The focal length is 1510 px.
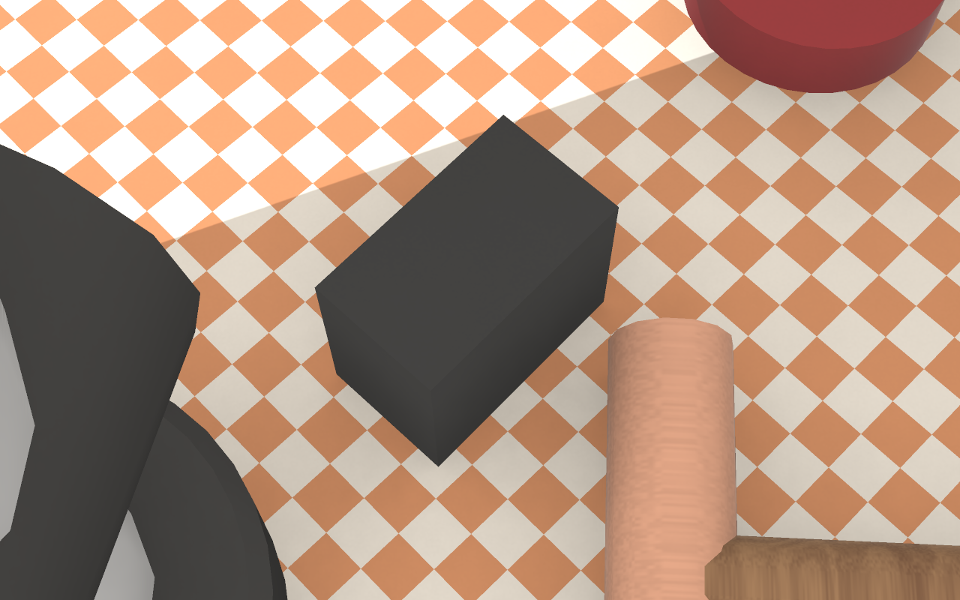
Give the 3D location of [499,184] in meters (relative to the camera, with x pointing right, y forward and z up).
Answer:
(0.004, 0.305, 0.023)

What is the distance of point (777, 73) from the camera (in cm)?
36.3

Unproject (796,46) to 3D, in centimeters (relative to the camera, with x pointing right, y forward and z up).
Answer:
(7.4, 35.2, 5.9)

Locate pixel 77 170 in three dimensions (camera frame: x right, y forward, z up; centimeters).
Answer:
(-9.6, 36.0, 3.1)

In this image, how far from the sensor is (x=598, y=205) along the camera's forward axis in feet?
0.995

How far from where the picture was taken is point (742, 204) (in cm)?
35.5

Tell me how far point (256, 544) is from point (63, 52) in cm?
15.1

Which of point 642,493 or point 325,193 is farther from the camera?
point 325,193

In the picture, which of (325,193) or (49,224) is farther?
(325,193)

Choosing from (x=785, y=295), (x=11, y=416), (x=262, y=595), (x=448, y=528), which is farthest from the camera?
(x=785, y=295)

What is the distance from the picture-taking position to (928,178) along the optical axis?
0.357 meters

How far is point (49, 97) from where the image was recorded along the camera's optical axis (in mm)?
369

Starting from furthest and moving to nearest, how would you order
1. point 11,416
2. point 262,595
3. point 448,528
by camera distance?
point 448,528 → point 262,595 → point 11,416

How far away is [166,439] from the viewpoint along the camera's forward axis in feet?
0.966

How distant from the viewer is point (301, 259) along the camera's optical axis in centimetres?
35.0

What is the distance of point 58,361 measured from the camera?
19.9cm

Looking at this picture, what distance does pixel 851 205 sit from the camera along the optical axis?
35.4 cm

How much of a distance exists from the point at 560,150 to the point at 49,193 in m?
0.180

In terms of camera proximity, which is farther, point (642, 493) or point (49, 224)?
point (642, 493)

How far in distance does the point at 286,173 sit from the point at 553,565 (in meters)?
0.113

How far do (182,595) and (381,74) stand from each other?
14.5 cm

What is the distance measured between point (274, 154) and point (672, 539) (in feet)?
0.449

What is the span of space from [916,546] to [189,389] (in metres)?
0.159
